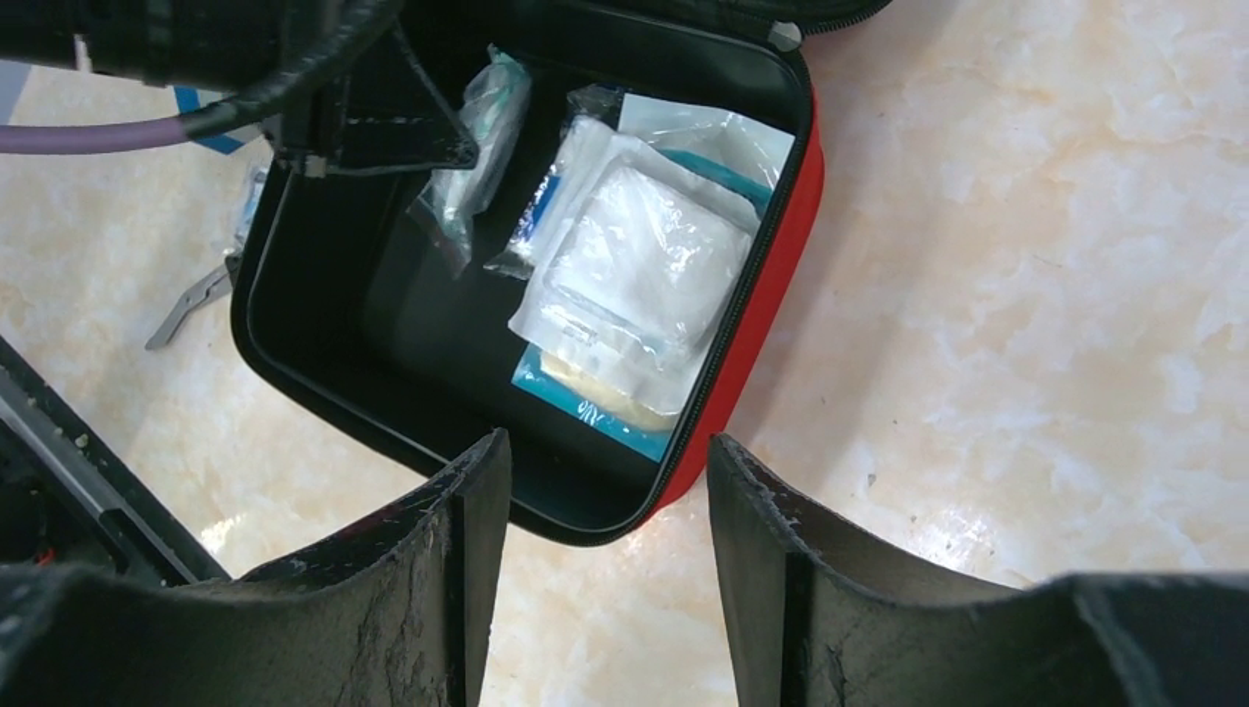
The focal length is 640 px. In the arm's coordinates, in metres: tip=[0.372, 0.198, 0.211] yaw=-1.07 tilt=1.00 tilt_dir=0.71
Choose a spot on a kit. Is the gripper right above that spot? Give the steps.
Kit: pixel (374, 335)
Where the gripper would land: (695, 436)
Error right in the picture ≈ -0.221 m
Error up in the picture ≈ 0.061 m
Picture right, in the arm's axes = (cos(yaw), sin(yaw)) = (cos(-1.07), sin(-1.07)) = (0.480, -0.877)
Picture up, in the arm's axes = (-sin(yaw), cos(yaw)) = (0.877, 0.480)
Move = error right · picture right + error up · picture up = -0.221 · (0.480, -0.877) + 0.061 · (0.877, 0.480) = (-0.053, 0.223) m
Goal = tip + move = (0.372, 0.198) + (-0.053, 0.223) = (0.319, 0.421) m
Distance to move = √((-0.053)² + 0.223²) = 0.229 m
Lined up (within 0.02 m)? 0.229 ≥ 0.02, so no
